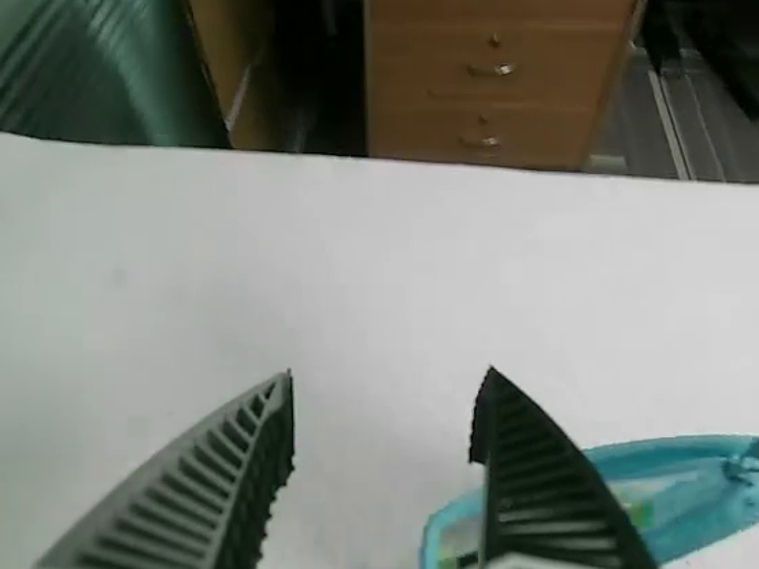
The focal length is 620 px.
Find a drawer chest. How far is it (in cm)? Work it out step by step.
Location: (496, 32)
Edge pixels: (366, 50), (625, 50)
Apparent size = 625 - 366 = 259 px
Real size ≈ 54.3 cm
Depth = focal length · real size / apparent size = 620 · 54.3 / 259 = 130.0 cm
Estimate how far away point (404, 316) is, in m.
0.469
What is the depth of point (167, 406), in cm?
43.9
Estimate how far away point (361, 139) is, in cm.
179.5
